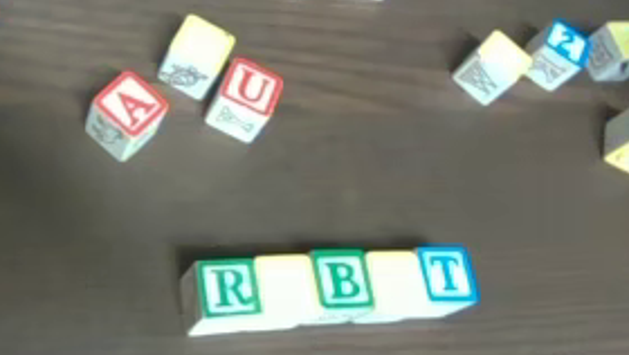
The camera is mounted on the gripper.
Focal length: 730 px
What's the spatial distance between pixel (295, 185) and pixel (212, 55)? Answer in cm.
About 8.8 cm
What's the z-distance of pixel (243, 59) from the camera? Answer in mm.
About 406 mm
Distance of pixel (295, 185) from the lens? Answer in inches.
About 16.6 in
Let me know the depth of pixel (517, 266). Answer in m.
About 0.465 m
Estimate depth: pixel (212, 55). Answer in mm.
About 398 mm
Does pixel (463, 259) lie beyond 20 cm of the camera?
Yes
